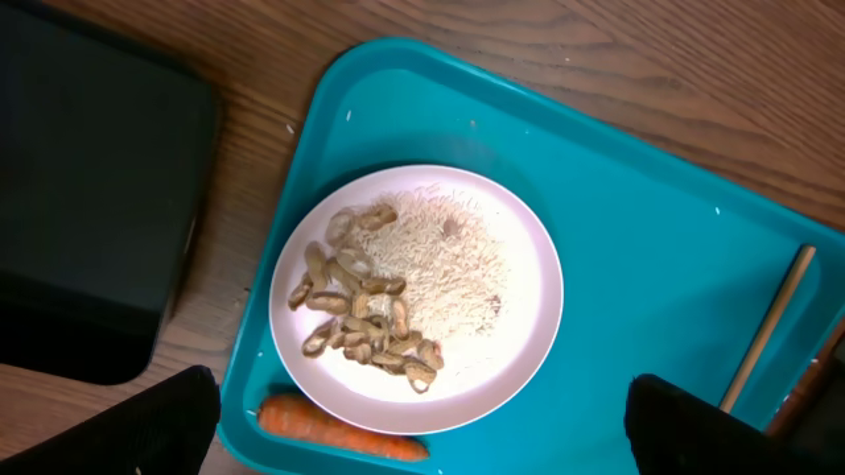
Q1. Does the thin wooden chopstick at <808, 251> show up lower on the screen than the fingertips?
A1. No.

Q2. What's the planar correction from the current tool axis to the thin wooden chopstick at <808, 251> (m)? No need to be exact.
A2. Go 0.28 m to the right and 0.07 m down.

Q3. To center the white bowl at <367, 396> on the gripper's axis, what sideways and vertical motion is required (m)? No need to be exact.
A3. The sideways and vertical offset from the gripper's axis to the white bowl at <367, 396> is 0.04 m to the left and 0.16 m down.

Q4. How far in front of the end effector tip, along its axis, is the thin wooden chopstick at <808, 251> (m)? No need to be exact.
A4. 0.21 m forward.

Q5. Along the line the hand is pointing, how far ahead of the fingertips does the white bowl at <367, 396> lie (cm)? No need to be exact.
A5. About 15 cm along the axis.

